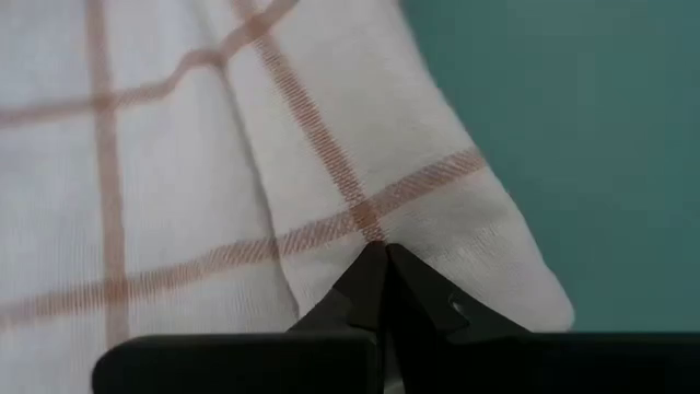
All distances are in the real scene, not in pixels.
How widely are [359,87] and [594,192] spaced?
3.24 inches

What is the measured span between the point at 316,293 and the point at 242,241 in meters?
0.03

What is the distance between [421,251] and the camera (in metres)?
0.10

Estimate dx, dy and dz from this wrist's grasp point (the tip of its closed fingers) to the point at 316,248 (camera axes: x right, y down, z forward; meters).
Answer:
(-0.021, -0.004, 0.000)

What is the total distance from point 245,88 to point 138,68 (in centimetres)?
4.4

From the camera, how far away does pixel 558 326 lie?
0.326 feet

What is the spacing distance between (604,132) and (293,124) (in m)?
0.10

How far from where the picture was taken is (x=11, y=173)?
12.8 cm

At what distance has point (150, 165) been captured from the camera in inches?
4.90

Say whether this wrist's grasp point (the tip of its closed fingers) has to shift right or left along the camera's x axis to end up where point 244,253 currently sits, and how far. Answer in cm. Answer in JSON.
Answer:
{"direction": "left", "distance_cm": 4.5}

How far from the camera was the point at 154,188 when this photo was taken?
0.404 ft

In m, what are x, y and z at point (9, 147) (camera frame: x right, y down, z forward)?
(-0.127, -0.020, 0.129)

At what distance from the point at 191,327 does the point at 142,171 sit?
57mm

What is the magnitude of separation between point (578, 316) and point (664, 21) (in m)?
0.11

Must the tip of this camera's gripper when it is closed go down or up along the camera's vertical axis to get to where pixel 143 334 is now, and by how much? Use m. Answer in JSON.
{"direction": "down", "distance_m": 0.025}

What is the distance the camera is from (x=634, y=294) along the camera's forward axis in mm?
108

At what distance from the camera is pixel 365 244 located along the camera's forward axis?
0.347 ft

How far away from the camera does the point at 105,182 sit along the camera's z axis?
125mm

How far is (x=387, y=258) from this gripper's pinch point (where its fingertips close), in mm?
16

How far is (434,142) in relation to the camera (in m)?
0.10

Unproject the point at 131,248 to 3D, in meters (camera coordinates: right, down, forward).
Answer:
(-0.076, 0.016, 0.121)

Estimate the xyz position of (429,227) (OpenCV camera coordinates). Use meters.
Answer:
(0.022, 0.008, 0.103)
